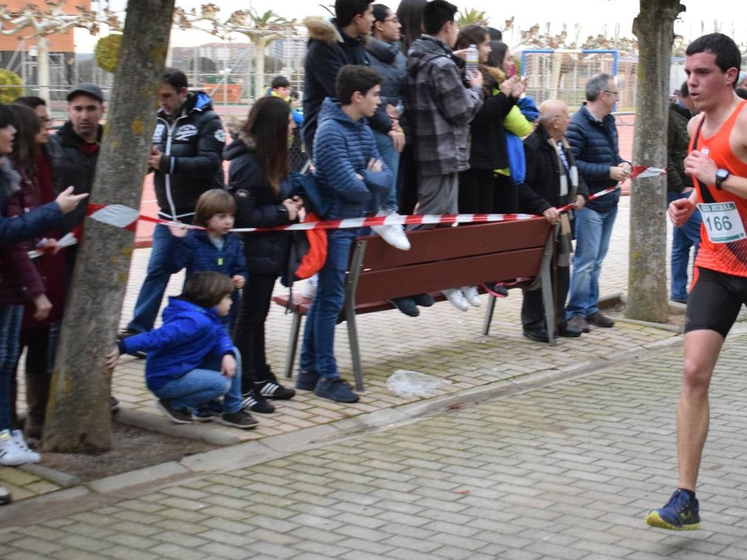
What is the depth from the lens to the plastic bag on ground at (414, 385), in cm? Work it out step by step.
Opposite edges: (386, 381), (440, 389)
Physical size across the view ≈ 35.3 cm
Apparent size = √((440 − 386)² + (389 − 381)²) = 55 px
Focal length ≈ 1200 px
Distance = focal length × physical size / apparent size = 1200 × 35.3 / 55 = 770.2 cm
